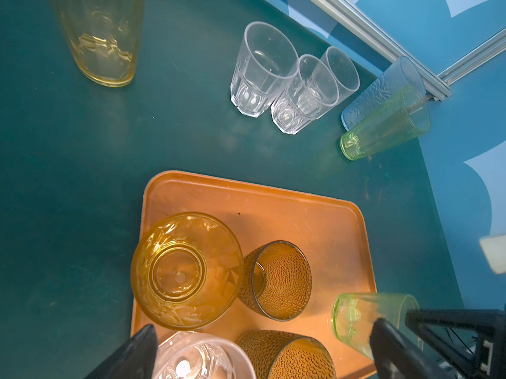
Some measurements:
**Question:** Forward gap along the tool axis between gripper tips and the tall amber tumbler located at 100,24? Tell me briefly.
**Answer:** Close to 18cm.

**Question:** how far from the orange tray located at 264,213 are the gripper tips right now
Answer in a sentence.
**Answer:** The gap is 22cm.

**Question:** Work out how far left or right the tall amber tumbler located at 100,24 is from the claw. Answer in a sentence.
**Answer:** It's 14cm left.

